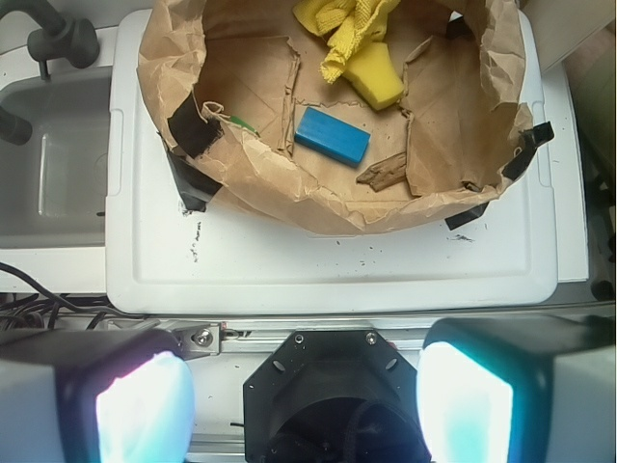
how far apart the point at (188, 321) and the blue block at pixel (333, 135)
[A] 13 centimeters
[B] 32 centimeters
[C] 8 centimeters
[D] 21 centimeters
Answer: D
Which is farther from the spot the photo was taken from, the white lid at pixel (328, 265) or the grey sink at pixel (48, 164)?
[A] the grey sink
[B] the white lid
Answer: A
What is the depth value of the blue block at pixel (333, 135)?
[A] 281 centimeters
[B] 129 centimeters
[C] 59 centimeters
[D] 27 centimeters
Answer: D
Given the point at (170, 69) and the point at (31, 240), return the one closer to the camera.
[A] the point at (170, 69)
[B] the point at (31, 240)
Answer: A
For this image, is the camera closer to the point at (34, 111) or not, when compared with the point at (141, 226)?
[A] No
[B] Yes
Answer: A
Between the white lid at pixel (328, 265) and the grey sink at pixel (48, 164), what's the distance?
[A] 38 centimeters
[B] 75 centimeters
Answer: A
